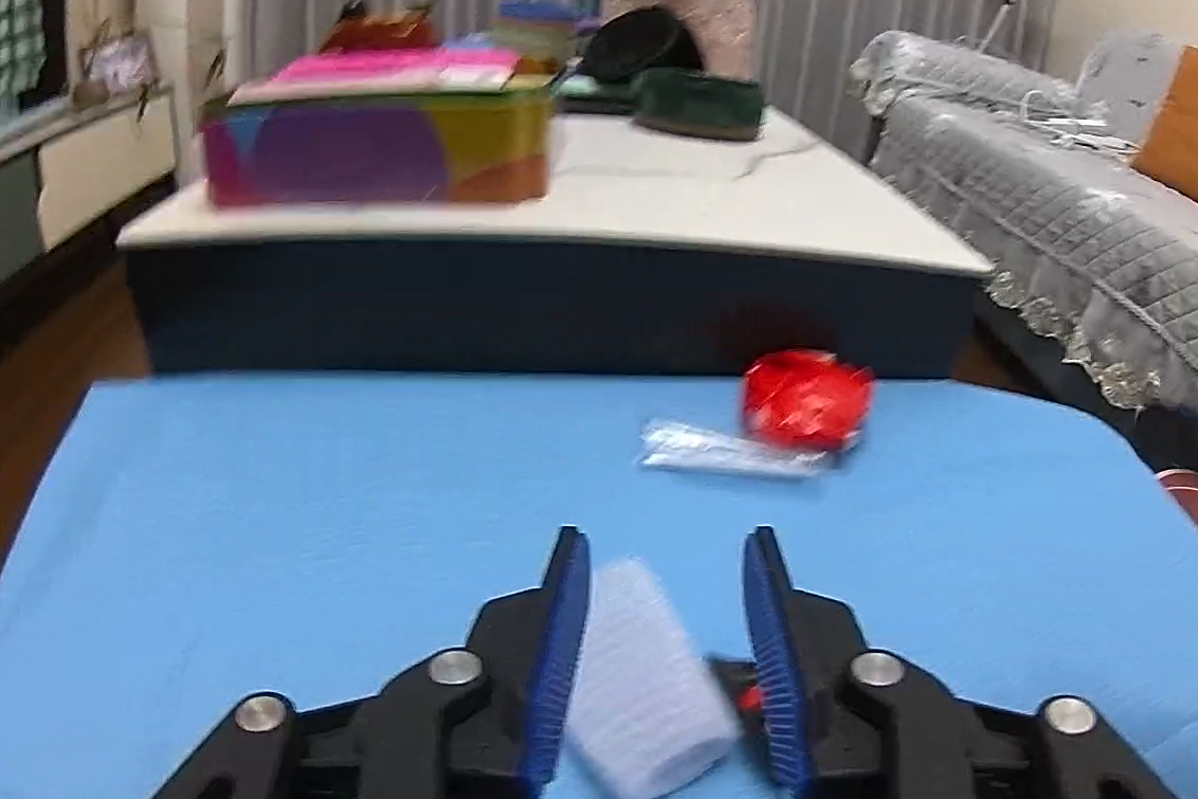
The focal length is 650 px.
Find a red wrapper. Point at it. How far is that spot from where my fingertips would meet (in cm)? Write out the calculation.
Where the fingertips would meet: at (669, 553), depth ≈ 13.1 cm
Red wrapper: at (801, 396), depth ≈ 36.9 cm
Forward = object depth - fingertip depth = 36.9 - 13.1 = 23.8 cm
Right of the fingertips ≈ 7.6 cm
Down from the fingertips ≈ -2.7 cm
Straight-line distance = sqrt(forward^2 + right^2 + down^2) = sqrt(23.8^2 + 7.6^2 + (-2.7)^2) = 25.1 cm
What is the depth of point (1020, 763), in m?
0.061
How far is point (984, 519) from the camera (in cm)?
33.6
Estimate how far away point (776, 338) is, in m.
0.407
